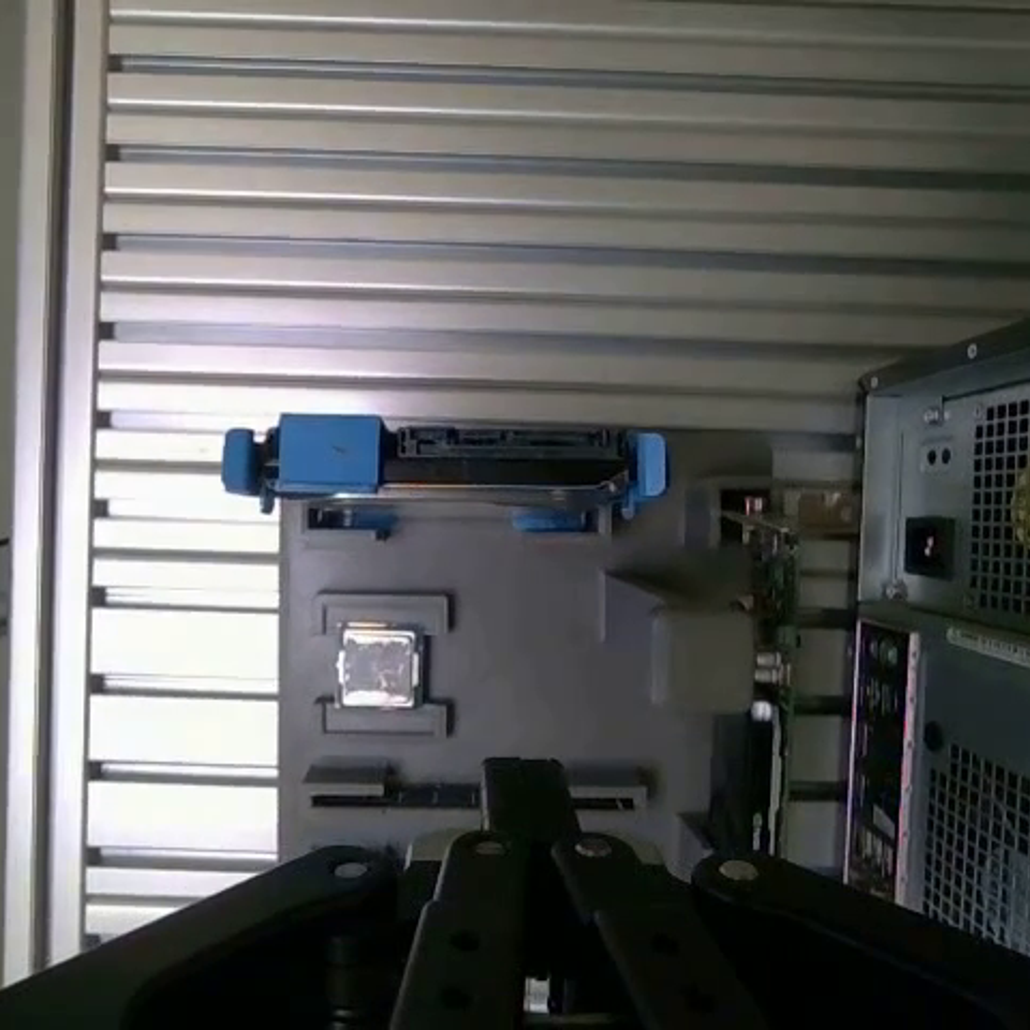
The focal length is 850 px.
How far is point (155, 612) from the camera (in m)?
0.379
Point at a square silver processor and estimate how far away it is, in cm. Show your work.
Position in the image: (378, 655)
Opposite edges: (337, 666), (419, 666)
Size in the image = 419 - 337 = 82 px
True size ≈ 3.5 cm
Distance = focal length · true size / size in the image = 850 · 3.5 / 82 = 36.3 cm
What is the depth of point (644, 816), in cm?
37.3
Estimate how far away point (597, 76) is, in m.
0.376
